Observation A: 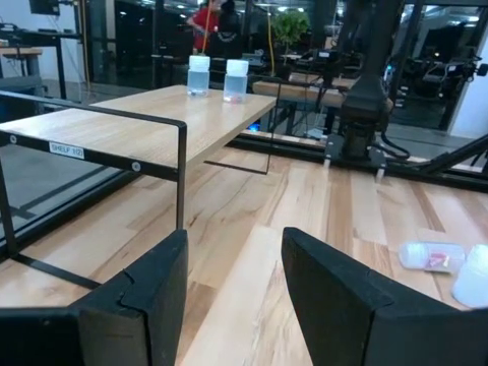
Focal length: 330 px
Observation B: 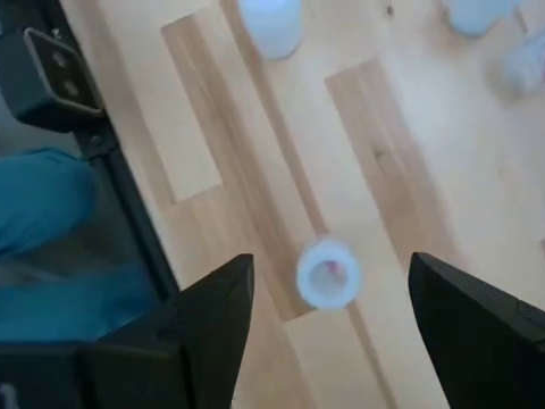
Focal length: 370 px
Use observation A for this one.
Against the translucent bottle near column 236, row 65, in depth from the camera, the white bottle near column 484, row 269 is closer.
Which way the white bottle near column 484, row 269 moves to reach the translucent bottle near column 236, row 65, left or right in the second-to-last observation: left.
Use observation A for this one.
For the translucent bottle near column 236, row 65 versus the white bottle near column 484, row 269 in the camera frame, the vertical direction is up.
